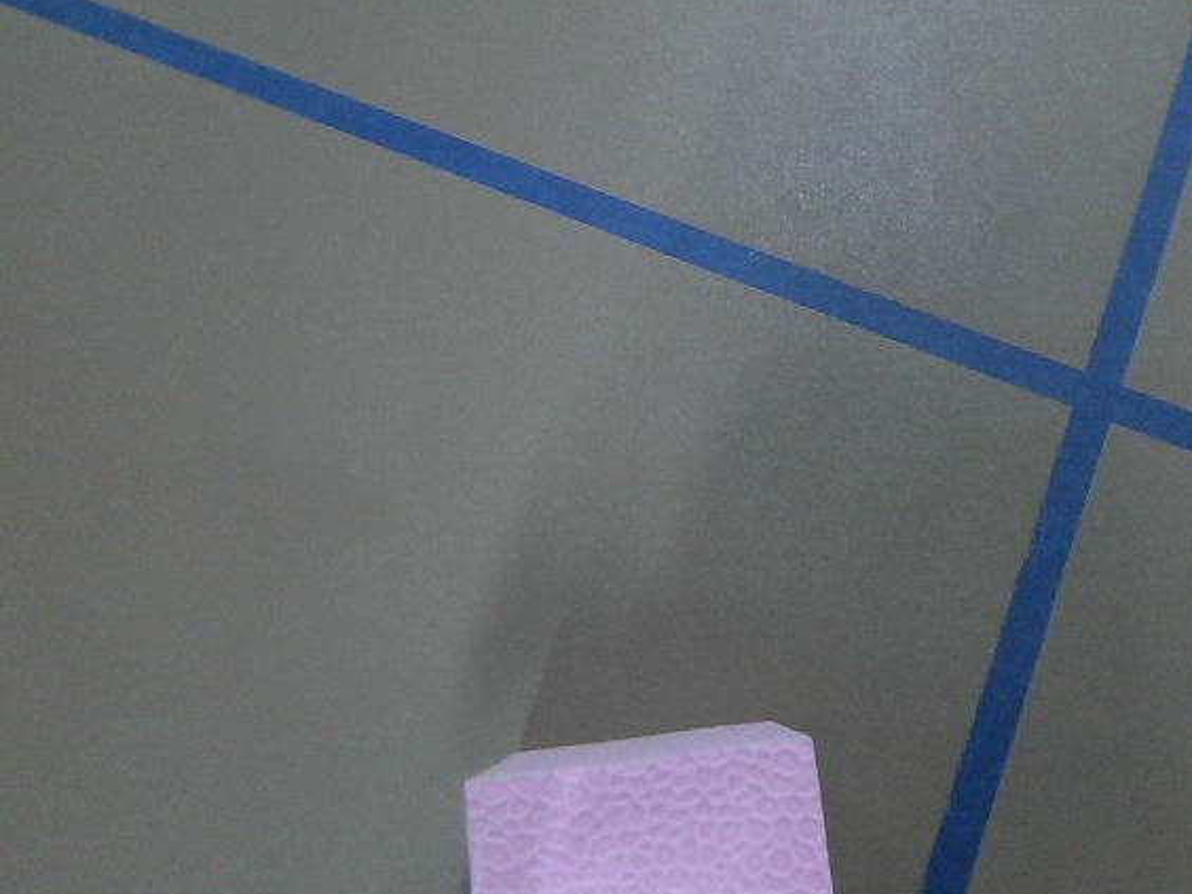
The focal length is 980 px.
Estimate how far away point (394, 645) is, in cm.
23.5
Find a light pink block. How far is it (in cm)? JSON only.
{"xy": [668, 837], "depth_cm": 16.7}
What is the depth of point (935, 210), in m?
0.262
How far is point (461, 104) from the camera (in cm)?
26.7
